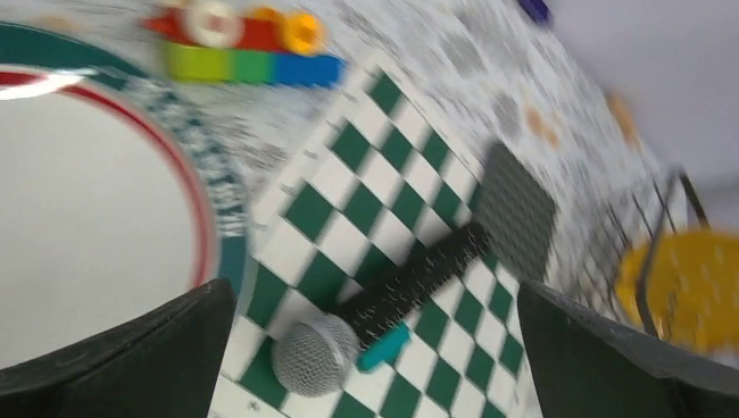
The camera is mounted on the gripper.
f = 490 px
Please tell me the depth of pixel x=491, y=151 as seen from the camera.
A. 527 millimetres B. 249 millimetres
A. 527 millimetres
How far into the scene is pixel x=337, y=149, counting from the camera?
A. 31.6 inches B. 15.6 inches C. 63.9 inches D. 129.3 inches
B. 15.6 inches
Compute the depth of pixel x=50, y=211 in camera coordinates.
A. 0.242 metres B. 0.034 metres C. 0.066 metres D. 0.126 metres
A. 0.242 metres
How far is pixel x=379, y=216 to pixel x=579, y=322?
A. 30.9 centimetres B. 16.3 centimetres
A. 30.9 centimetres
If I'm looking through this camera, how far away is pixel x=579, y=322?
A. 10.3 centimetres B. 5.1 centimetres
A. 10.3 centimetres
